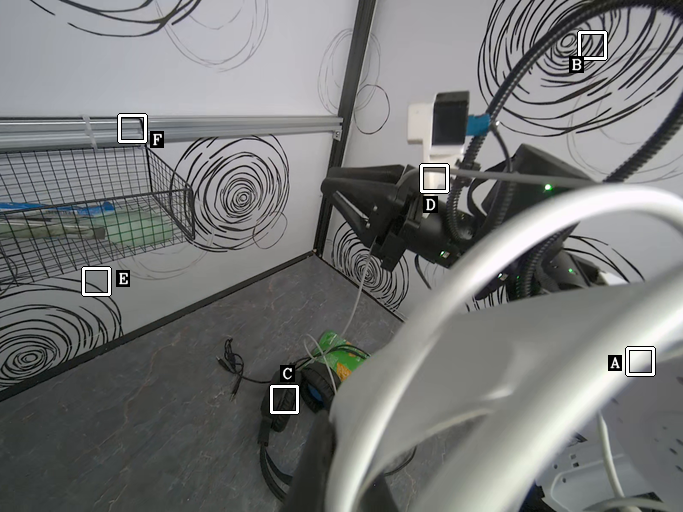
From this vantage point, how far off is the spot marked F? about 45.4 cm
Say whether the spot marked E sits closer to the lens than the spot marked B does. no
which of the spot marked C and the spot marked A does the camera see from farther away the spot marked C
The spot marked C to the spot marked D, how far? about 43.7 cm
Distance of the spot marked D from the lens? about 25.0 cm
